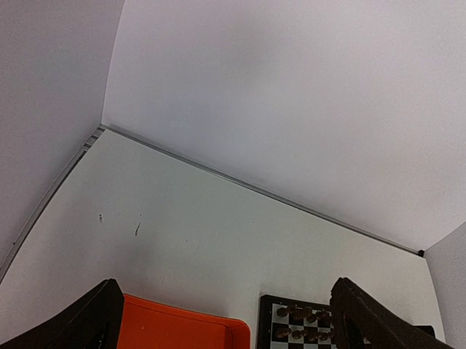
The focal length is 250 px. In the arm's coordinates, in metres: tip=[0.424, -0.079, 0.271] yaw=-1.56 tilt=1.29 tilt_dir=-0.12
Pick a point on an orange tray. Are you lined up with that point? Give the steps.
Orange tray: pixel (151, 325)
Spot straight below the gripper: (139, 344)
Gap right in the picture ≈ 0.012 m
Gap up in the picture ≈ 0.030 m
Picture right, in the arm's axes = (cos(yaw), sin(yaw)) = (cos(-1.56), sin(-1.56)) = (0.011, -1.000)
Picture up, in the arm's axes = (-sin(yaw), cos(yaw)) = (1.000, 0.011)
Move = gap right × picture right + gap up × picture up = 0.012 × (0.011, -1.000) + 0.030 × (1.000, 0.011) = (0.030, -0.012) m
Goal = tip + move = (0.424, -0.079) + (0.030, -0.012) = (0.454, -0.091) m
Length of the move = √(0.030² + (-0.012)²) = 0.032 m
Lined up (within 0.02 m)? 0.032 ≥ 0.02, so no
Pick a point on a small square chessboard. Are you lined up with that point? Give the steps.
Small square chessboard: pixel (309, 332)
Spot straight below the gripper: (139, 344)
Gap right in the picture ≈ 0.268 m
Gap up in the picture ≈ 0.032 m
Picture right, in the arm's axes = (cos(yaw), sin(yaw)) = (cos(-1.56), sin(-1.56)) = (0.011, -1.000)
Picture up, in the arm's axes = (-sin(yaw), cos(yaw)) = (1.000, 0.011)
Move = gap right × picture right + gap up × picture up = 0.268 × (0.011, -1.000) + 0.032 × (1.000, 0.011) = (0.035, -0.268) m
Goal = tip + move = (0.424, -0.079) + (0.035, -0.268) = (0.459, -0.347) m
Length of the move = √(0.035² + (-0.268)²) = 0.270 m
Lined up (within 0.02 m)? 0.270 ≥ 0.02, so no
